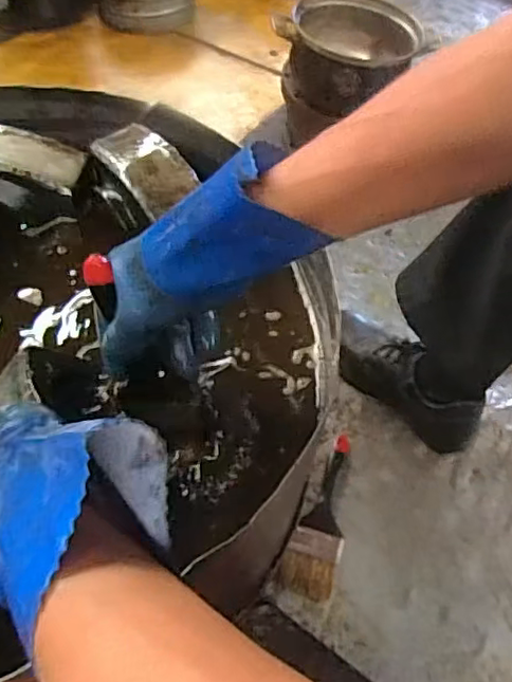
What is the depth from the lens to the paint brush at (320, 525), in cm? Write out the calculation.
Edges: (343, 434), (301, 595)
True span across the view: about 21.0 cm
Span in the image = sqrt((343 - 301)^2 + (595 - 434)^2) = 166 px
Focal length: about 610 px
Depth = focal length * true span / span in the image = 610 * 21.0 / 166 = 77.2 cm
